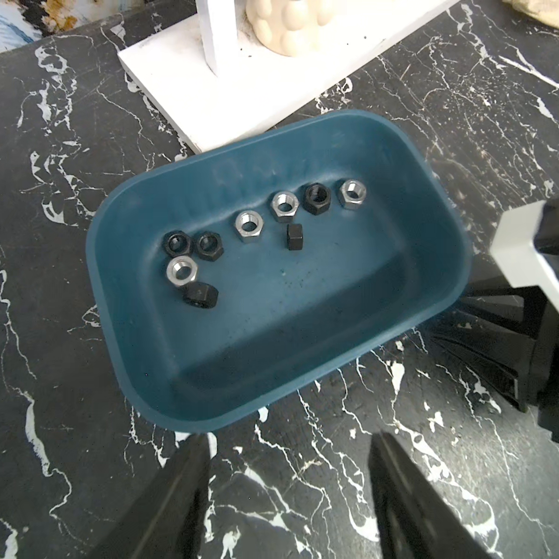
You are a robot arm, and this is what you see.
(1) To make space for a caption beside the black nut at pixel <201, 296>, away from the silver nut at pixel <285, 202>, should the image be padded on the right or left edge?
Solution: left
(2) From the camera's view, to catch the silver nut at pixel <285, 202> before it topples sideways into the black nut at pixel <201, 296>, put the support on its right or left side?
Solution: left
